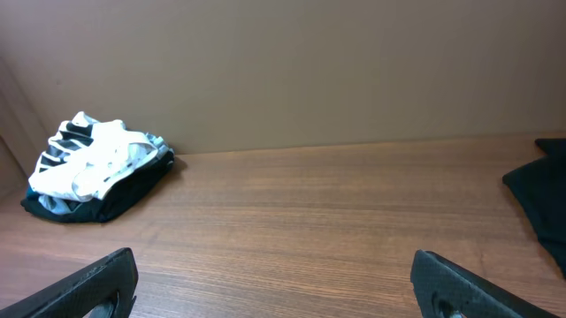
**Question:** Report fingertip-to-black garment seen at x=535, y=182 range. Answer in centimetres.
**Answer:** 43.4

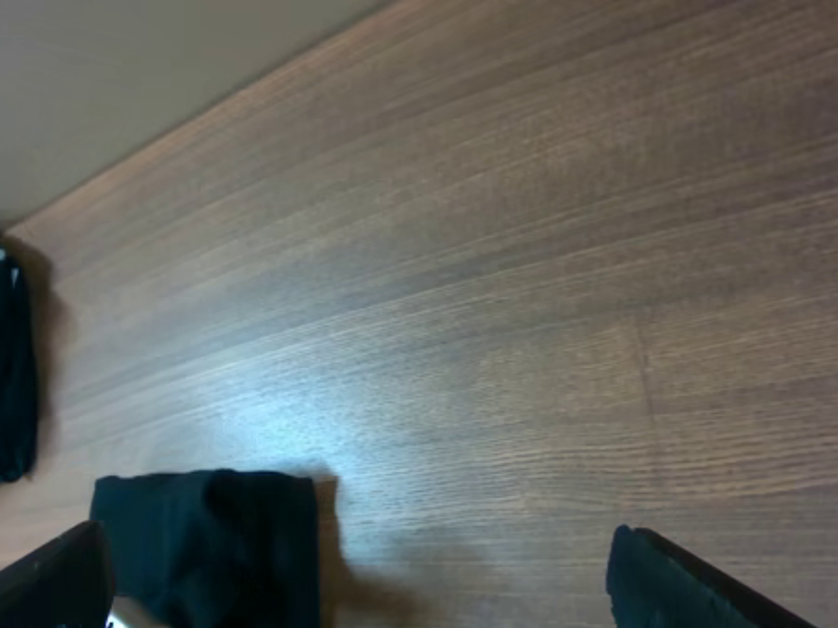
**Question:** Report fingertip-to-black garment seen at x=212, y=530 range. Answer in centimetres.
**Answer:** 35.2

